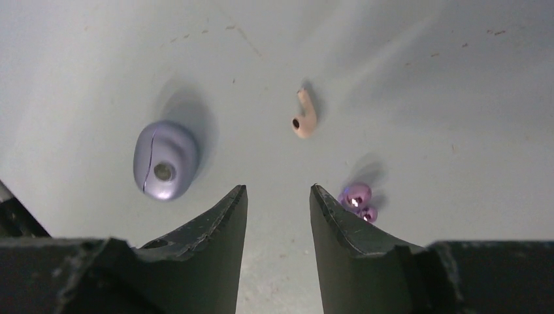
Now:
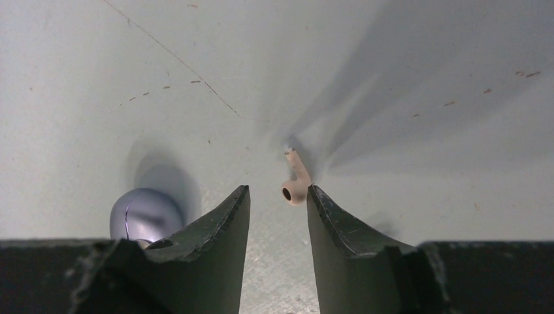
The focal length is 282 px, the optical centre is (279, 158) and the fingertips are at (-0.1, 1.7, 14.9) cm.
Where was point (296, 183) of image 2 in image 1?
[305, 118]
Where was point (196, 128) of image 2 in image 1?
[225, 69]
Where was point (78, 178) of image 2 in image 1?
[110, 111]
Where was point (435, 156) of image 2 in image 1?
[420, 101]
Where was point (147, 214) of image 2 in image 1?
[171, 141]
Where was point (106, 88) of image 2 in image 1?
[152, 30]
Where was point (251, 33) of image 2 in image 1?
out of view
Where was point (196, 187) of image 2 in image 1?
[216, 123]
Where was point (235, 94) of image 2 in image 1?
[262, 40]
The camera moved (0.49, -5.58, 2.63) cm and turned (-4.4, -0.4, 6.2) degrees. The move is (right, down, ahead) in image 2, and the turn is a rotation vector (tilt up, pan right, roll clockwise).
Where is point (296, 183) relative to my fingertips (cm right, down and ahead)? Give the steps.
In image 1: (305, 118)
Lens distortion: small
Corrected for the turn = (305, 118) rotated by (4.4, 0.4, -6.2) degrees = (302, 93)
Parallax in y = 93 - 183 = -90 px
Pixels from centre = 93 - 158 = -65 px
Depth = (focal length · move down - pixels from centre · move ahead) / parallax = (282 · (-5.58) - (-65) · 2.63) / (-90) = (-1573.56 - (-170.95)) / (-90) = -1402.61 / (-90) = 15.6 cm
Right of the camera = (x - centre x) · depth / focal length = (296 - 279) · 15.6 / 282 = 0.9 cm
Down from the camera = (y - centre y) · depth / focal length = (183 - 158) · 15.6 / 282 = 1.4 cm
From the fingertips = (right, down, depth) - fingertips = (0.9, 1.4, 15.6) - (-0.1, 1.7, 14.9) = (1.0, -0.3, 0.7) cm
Is that point where the fingertips would close? maybe
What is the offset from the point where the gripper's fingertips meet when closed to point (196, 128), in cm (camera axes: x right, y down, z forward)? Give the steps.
In image 1: (225, 69)
Lens distortion: small
Corrected for the turn = (225, 69) rotated by (4.4, 0.4, -6.2) degrees = (215, 51)
Parallax in y = 51 - 128 = -77 px
Pixels from centre = 51 - 158 = -107 px
Depth = (focal length · move down - pixels from centre · move ahead) / parallax = (282 · (-5.58) - (-107) · 2.63) / (-77) = (-1573.56 - (-281.41)) / (-77) = -1292.15 / (-77) = 16.8 cm
Right of the camera = (x - centre x) · depth / focal length = (196 - 279) · 16.8 / 282 = -4.9 cm
Down from the camera = (y - centre y) · depth / focal length = (128 - 158) · 16.8 / 282 = -1.8 cm
From the fingertips = (right, down, depth) - fingertips = (-4.9, -1.8, 16.8) - (-0.1, 1.7, 14.9) = (-4.8, -3.5, 1.9) cm
Is that point where the fingertips would close? no
